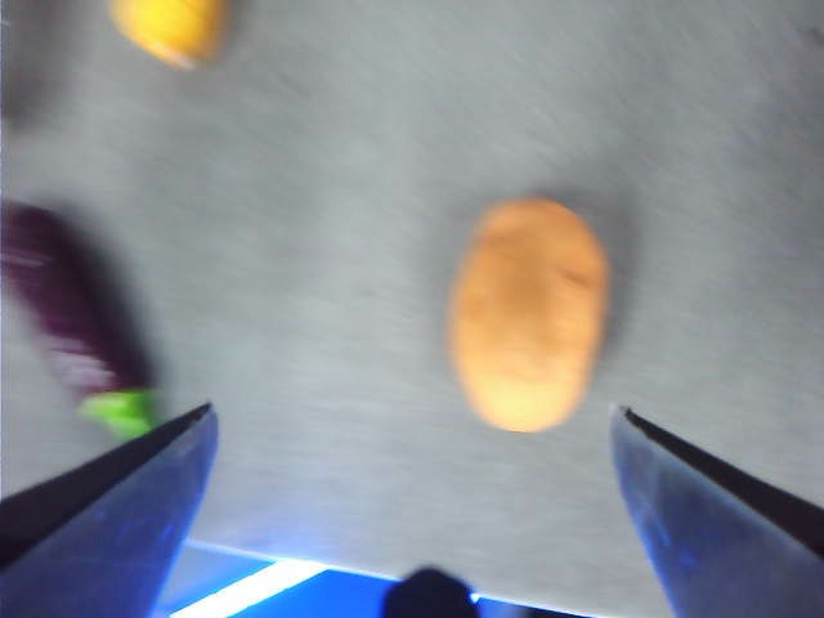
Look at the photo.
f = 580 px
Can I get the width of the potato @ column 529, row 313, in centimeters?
6.2
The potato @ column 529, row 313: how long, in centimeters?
9.3
